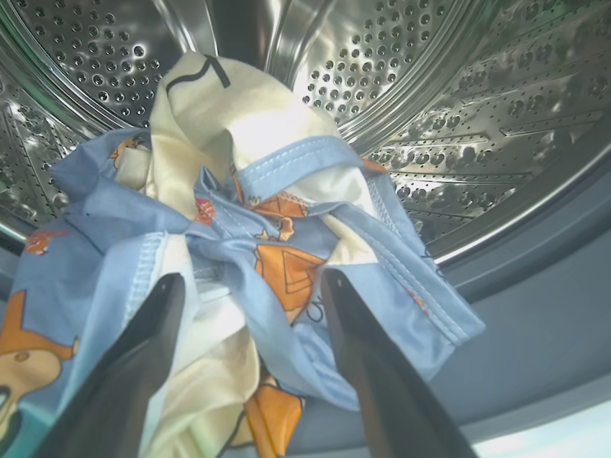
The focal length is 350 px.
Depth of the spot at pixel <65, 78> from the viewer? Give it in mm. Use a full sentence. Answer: Looking through the camera, the spot at pixel <65, 78> is about 294 millimetres away.
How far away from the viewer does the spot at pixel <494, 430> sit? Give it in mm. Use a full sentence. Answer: The distance from the camera to the spot at pixel <494, 430> is 142 millimetres.
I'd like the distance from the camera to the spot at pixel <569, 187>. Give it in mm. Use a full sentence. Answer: The camera depth at the spot at pixel <569, 187> is 180 millimetres.
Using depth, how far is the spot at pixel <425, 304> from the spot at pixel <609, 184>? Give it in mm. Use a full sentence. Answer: The segment joining the spot at pixel <425, 304> and the spot at pixel <609, 184> has a length of 98 millimetres.
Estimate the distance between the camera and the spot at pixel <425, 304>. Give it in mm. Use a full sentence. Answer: From where the picture was taken, the spot at pixel <425, 304> is about 148 millimetres away.
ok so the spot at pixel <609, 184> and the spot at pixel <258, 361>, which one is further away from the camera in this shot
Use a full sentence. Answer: Of the spot at pixel <609, 184> and the spot at pixel <258, 361>, the one with the larger depth is the spot at pixel <609, 184>.
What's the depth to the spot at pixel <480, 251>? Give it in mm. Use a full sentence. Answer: The spot at pixel <480, 251> has a depth from the camera of 199 millimetres.
